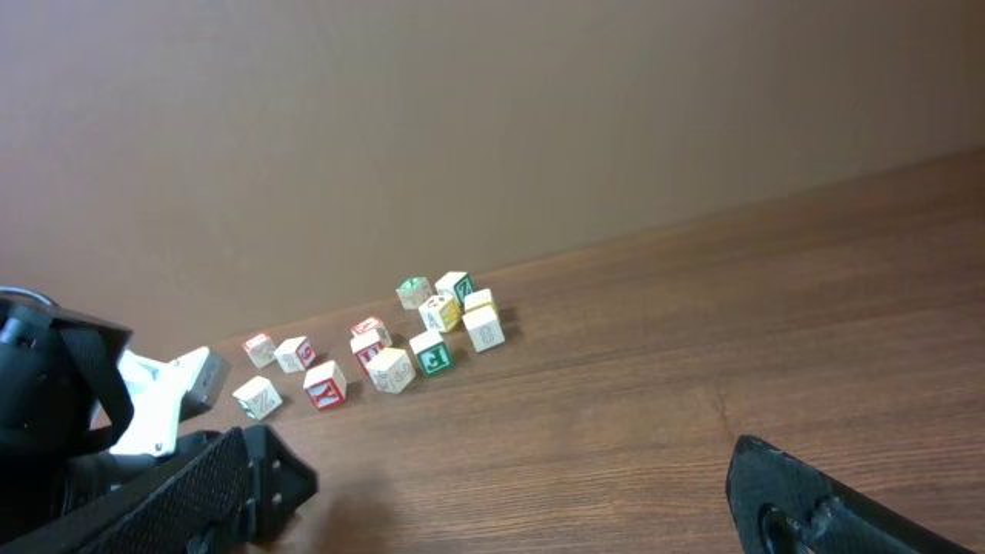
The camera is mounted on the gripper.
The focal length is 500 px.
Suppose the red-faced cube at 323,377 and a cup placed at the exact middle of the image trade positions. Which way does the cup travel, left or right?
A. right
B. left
B
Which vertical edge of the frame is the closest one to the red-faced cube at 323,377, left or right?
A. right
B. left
B
